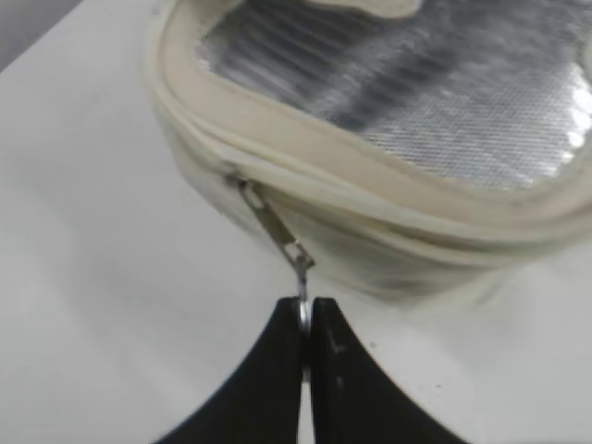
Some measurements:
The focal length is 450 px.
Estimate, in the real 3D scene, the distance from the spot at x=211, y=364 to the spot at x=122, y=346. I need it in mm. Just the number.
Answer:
56
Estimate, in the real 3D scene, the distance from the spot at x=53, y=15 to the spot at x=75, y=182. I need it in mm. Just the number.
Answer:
181
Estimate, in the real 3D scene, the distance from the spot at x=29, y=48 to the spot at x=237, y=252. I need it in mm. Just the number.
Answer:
287
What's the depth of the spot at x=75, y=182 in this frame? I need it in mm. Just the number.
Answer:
321
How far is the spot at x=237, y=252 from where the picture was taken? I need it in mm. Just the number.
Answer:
276
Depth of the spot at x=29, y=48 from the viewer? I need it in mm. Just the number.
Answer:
401
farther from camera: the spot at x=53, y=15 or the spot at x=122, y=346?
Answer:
spot at x=53, y=15
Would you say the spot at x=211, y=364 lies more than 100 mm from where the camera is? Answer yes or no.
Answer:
yes
